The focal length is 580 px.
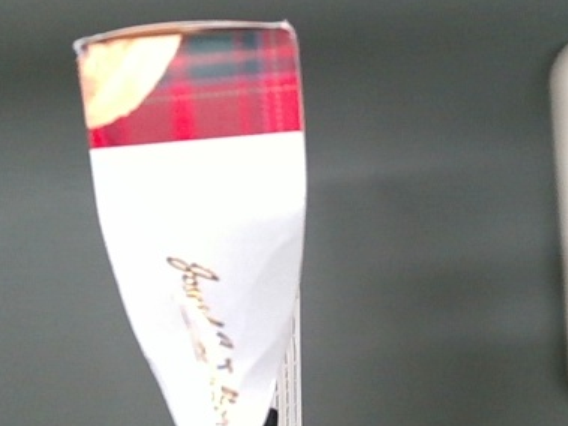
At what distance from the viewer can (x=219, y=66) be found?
0.384 ft

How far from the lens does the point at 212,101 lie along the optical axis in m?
0.119

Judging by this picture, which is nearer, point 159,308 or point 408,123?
point 159,308

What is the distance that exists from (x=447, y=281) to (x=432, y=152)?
0.305 feet

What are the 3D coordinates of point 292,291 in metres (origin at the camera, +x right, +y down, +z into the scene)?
(0.002, 0.017, 0.128)

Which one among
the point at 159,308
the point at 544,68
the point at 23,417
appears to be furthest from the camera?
the point at 23,417

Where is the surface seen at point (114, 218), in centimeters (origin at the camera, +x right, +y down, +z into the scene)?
(-3.6, 0.1, 12.2)

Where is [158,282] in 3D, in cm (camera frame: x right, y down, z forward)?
(-2.6, 1.5, 12.0)

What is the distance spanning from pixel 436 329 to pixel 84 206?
27.5 centimetres

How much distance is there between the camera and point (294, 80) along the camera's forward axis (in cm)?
12.4

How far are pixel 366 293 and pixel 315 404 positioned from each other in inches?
3.61

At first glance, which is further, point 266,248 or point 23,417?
point 23,417

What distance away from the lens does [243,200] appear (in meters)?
0.123

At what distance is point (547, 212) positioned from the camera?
0.412 metres

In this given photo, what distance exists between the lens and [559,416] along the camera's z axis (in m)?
0.415

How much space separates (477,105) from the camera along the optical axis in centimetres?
41.4

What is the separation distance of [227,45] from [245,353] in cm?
6.3

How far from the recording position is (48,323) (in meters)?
0.438

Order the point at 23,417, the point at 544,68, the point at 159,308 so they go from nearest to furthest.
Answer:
1. the point at 159,308
2. the point at 544,68
3. the point at 23,417

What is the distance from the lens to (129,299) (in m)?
0.122

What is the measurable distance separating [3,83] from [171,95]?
0.376 meters

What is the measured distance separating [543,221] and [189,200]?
1.167 ft

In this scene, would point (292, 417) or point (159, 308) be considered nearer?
point (159, 308)
